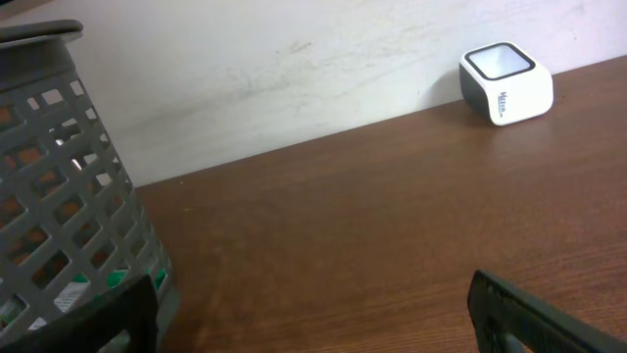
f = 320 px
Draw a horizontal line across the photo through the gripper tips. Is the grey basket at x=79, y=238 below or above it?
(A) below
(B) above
B
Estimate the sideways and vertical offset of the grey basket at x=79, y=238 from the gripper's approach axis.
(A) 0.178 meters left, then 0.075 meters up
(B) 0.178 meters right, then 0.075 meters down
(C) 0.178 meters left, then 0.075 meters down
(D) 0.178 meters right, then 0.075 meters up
C
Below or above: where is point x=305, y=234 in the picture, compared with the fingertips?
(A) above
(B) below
A
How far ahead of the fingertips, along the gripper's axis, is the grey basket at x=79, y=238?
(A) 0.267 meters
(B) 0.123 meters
B
